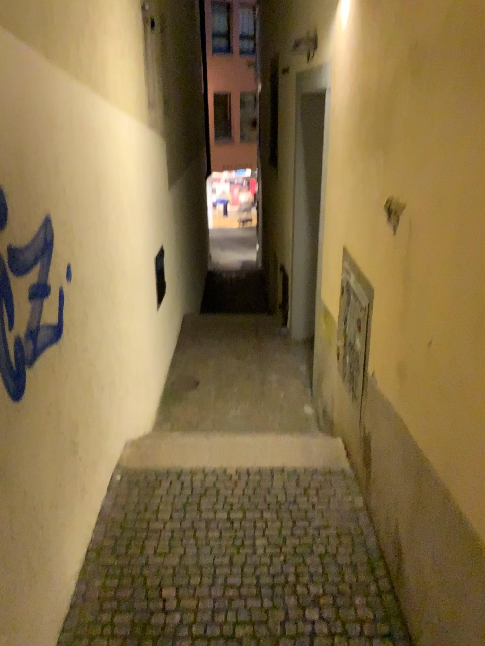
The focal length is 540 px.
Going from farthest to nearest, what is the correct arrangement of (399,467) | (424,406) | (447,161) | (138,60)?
(138,60)
(399,467)
(424,406)
(447,161)

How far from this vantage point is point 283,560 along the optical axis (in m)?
2.38

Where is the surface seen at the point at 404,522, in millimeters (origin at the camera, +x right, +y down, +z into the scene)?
(640, 813, 2117)

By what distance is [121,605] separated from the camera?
2.18m

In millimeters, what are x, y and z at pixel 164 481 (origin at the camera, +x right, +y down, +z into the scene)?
(-429, 923, 2988)

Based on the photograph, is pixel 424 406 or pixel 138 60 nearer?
pixel 424 406

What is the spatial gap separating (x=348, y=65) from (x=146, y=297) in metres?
2.17

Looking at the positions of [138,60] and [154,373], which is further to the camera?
[154,373]

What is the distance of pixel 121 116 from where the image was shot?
3402mm

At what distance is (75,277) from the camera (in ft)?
7.65

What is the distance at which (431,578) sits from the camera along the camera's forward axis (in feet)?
5.90

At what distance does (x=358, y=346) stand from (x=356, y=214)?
72 cm

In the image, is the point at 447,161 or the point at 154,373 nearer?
the point at 447,161

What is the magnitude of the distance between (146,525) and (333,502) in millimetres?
939

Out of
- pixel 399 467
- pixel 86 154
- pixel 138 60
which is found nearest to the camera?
pixel 399 467

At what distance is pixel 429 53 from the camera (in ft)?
5.86

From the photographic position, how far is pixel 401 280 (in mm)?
2115

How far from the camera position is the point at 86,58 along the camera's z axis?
2.56m

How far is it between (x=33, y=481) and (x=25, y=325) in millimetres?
534

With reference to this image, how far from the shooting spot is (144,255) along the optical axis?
4094mm

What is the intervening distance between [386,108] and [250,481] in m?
2.02

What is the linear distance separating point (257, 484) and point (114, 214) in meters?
1.73

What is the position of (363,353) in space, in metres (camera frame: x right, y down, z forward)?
(0.63, 0.19, 2.79)
